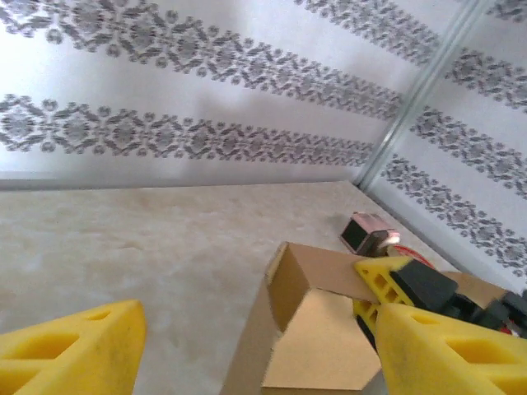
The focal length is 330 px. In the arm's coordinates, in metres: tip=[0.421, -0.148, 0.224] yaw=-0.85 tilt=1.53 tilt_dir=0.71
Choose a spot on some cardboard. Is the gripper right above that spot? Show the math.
Cardboard: pixel (302, 345)
Spot straight below the gripper: below the image
Offset right in the image ≈ 0.091 m
Offset up in the image ≈ 0.111 m
Image right, in the arm's axes = (cos(yaw), sin(yaw)) = (cos(-0.85), sin(-0.85)) = (0.660, -0.751)
Image up, in the arm's axes = (-sin(yaw), cos(yaw)) = (0.751, 0.660)
Move = offset right * image right + offset up * image up = 0.091 * (0.660, -0.751) + 0.111 * (0.751, 0.660) = (0.143, 0.005) m
Goal = tip + move = (0.421, -0.148) + (0.143, 0.005) = (0.564, -0.143) m
Length of the move = sqrt(0.143^2 + 0.005^2) = 0.143 m
Lined up (within 0.02 m)? 0.143 >= 0.02, so no
